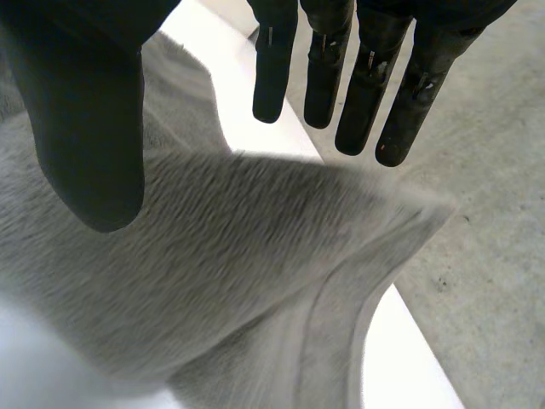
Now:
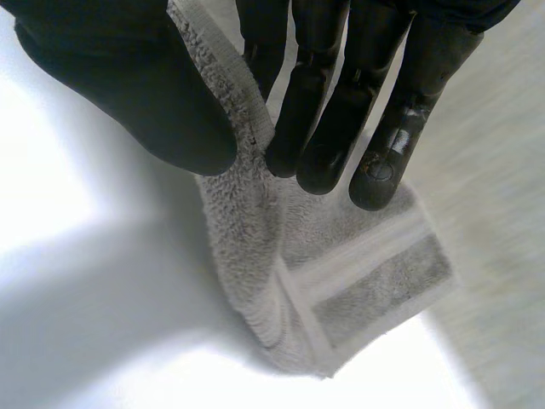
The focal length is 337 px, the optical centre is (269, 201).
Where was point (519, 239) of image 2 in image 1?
out of view
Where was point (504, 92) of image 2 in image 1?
out of view
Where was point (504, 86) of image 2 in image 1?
out of view
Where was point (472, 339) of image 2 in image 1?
out of view
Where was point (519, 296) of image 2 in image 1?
out of view
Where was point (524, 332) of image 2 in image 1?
out of view
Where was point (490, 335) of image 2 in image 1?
out of view
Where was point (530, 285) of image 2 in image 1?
out of view
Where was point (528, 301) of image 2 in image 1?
out of view
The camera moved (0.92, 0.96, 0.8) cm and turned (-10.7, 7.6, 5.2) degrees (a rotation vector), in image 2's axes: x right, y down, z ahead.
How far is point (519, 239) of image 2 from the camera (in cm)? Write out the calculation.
Same point in image 1: out of view, so can't triangulate
Depth ~ 52.2 cm
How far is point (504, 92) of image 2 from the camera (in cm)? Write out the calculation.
Same point in image 1: out of view, so can't triangulate
Depth ~ 51.6 cm
